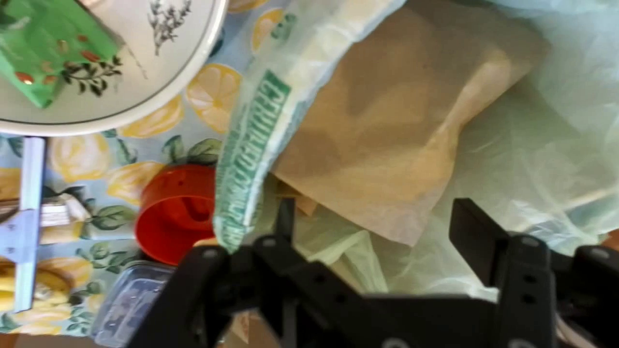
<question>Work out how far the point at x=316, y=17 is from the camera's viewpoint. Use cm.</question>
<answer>15.4 cm</answer>
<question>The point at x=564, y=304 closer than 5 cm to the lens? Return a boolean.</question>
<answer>false</answer>
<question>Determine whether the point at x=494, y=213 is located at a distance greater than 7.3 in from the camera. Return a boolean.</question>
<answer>true</answer>
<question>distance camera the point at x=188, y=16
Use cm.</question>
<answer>29.4 cm</answer>
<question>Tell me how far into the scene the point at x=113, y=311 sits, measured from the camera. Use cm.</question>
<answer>50.5 cm</answer>
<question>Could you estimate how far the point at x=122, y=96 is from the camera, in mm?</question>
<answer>318 mm</answer>
